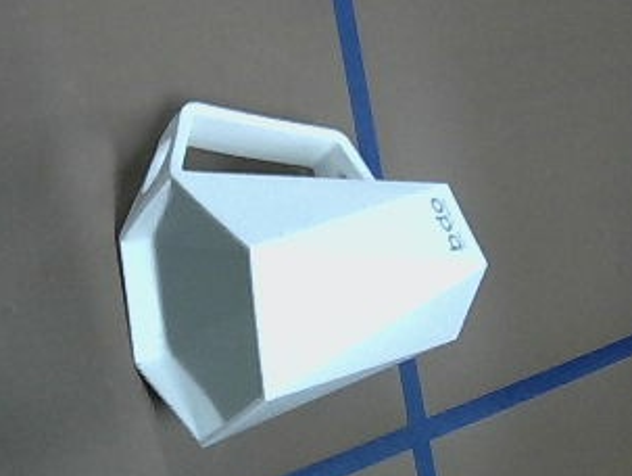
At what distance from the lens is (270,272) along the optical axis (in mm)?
273

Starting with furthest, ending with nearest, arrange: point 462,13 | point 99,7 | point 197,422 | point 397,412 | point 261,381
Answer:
point 462,13 > point 397,412 > point 99,7 > point 197,422 > point 261,381

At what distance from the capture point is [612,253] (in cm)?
48.1

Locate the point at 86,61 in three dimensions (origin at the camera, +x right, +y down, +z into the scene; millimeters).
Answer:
(-77, -59, 323)

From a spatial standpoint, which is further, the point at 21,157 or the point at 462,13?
the point at 462,13

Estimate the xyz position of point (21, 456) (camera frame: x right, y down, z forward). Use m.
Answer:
(-0.095, 0.071, 0.303)

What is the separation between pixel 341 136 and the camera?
1.180 ft

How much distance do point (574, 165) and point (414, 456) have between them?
161 millimetres

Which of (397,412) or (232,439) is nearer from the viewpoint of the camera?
(232,439)

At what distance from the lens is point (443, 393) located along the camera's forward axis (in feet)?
1.36

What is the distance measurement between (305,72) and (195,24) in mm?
50

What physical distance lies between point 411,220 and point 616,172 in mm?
197

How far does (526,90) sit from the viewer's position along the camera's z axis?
0.45m

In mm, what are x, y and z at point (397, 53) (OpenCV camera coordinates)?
(33, -75, 404)

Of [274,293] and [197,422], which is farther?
[197,422]

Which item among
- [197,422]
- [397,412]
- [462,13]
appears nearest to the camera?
[197,422]

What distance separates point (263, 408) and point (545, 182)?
223 millimetres

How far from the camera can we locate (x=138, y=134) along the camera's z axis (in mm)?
333

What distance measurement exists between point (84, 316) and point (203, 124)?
0.254 ft

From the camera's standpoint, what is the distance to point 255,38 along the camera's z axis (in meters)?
0.36

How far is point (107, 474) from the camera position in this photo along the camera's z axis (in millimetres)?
321

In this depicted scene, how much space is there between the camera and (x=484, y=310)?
0.43 m

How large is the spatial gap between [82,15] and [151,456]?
15.2cm
